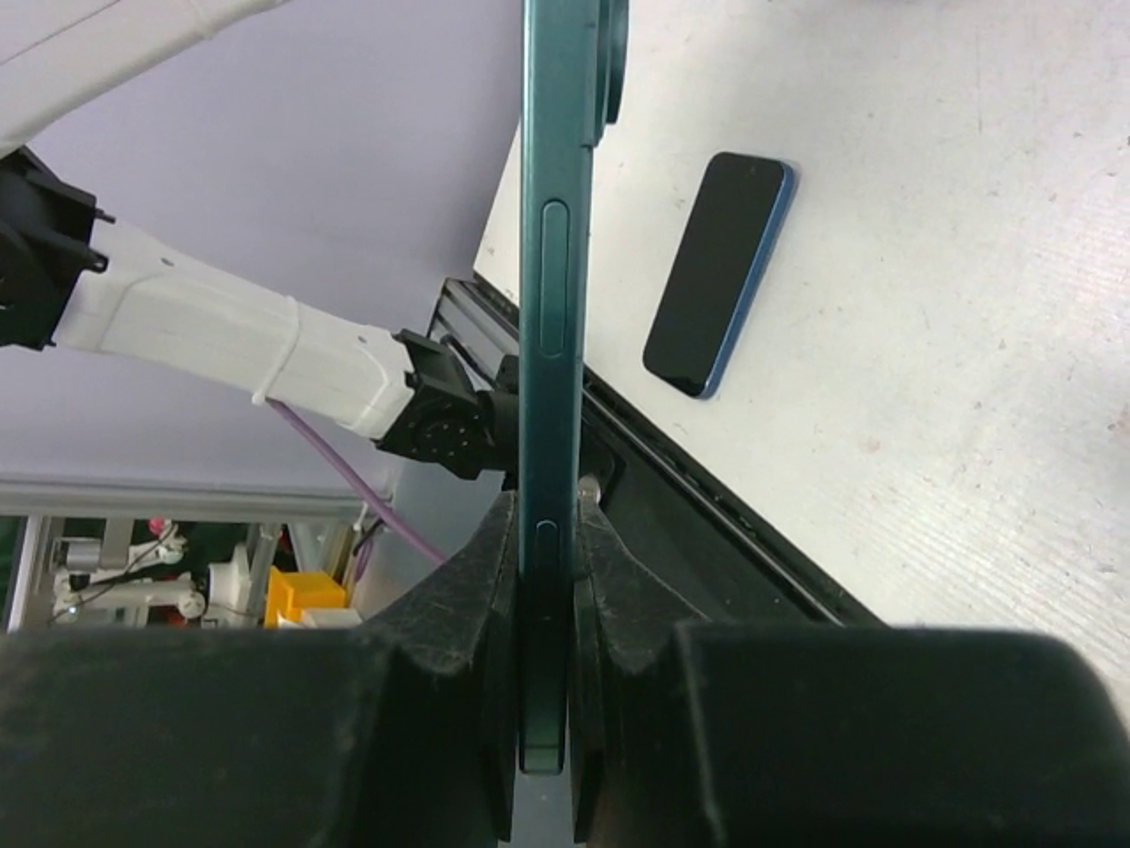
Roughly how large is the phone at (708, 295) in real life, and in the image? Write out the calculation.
True size ≈ 14.4 cm
Edges: (677, 387), (757, 157)
Apparent size = √((757 − 677)² + (387 − 157)²) = 244 px
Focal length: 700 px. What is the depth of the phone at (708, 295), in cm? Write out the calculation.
Depth = focal length × true size ÷ apparent size = 700 × 14.4 ÷ 244 = 41.3 cm
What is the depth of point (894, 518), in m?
0.320
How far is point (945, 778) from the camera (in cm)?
3.0
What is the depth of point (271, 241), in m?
0.687
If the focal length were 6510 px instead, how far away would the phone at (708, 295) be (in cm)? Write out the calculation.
Depth = focal length × true size ÷ apparent size = 6510 × 14.4 ÷ 244 = 384.2 cm
